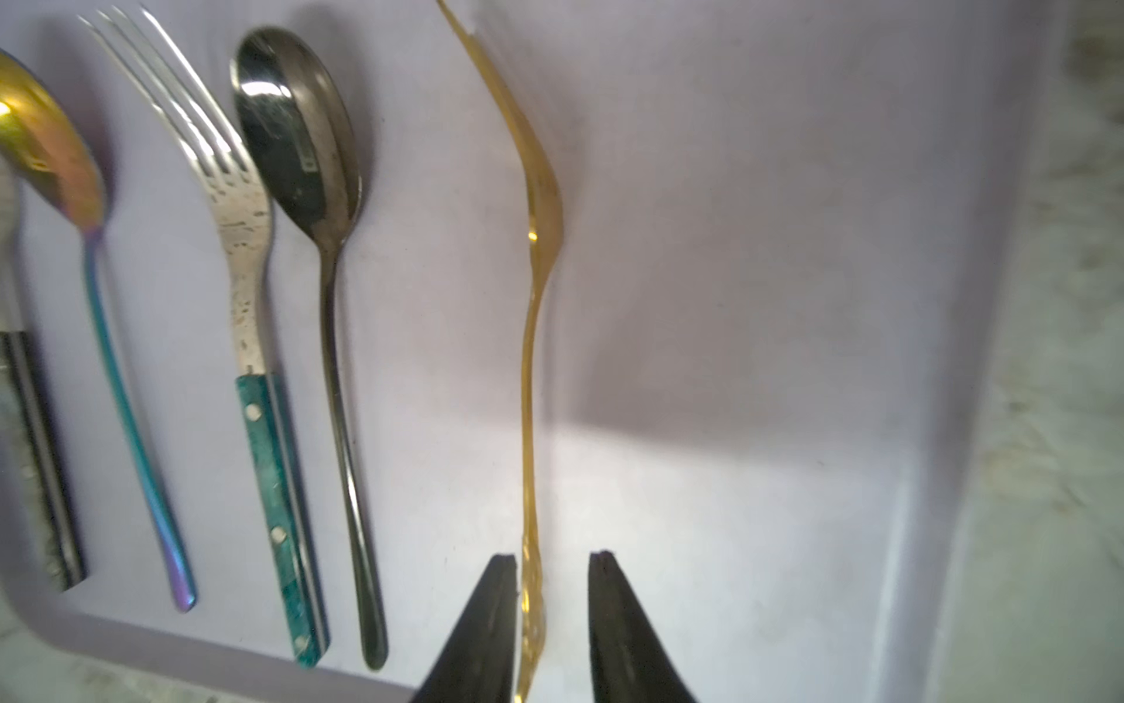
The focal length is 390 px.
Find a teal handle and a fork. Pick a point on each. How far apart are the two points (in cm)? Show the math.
Teal handle: at (259, 386), depth ≈ 14.0 cm
Fork: at (185, 106), depth ≈ 13.6 cm
Offset in the image plane ≈ 9.4 cm
Depth offset = 14.0 − 13.6 = 0.4 cm
Total distance = √(offset in the image plane² + depth offset²) = √(9.4² + 0.4²) = 9.4 cm
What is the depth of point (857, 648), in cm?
12.4
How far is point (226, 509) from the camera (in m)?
0.165
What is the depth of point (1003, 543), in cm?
11.3
